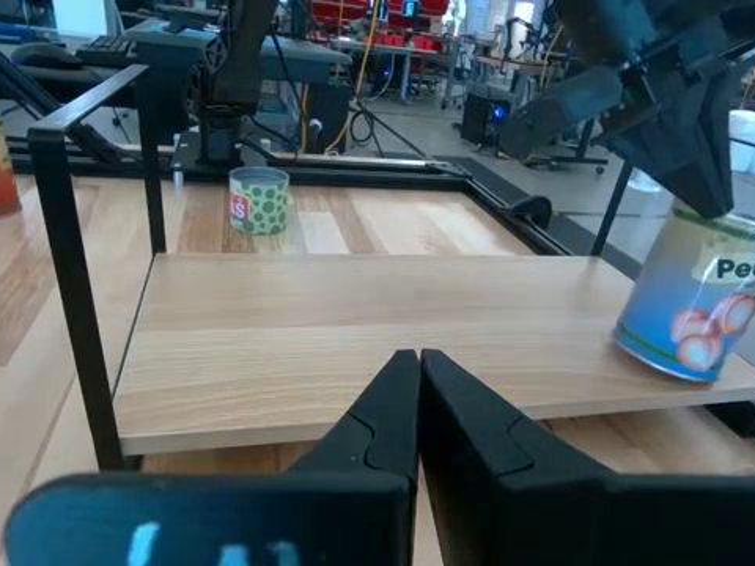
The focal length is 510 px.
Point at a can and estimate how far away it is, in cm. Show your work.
Pixel: (714, 260)
Edge pixels: (662, 370), (737, 215)
Size in the image = sqrt((737 - 662)**2 + (370 - 215)**2) = 172 px
True size ~ 10.7 cm
Distance from the camera = focal length * true size / size in the image = 510 * 10.7 / 172 = 31.7 cm
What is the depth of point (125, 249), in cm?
49.9
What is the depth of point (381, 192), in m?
0.76
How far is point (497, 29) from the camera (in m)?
4.79
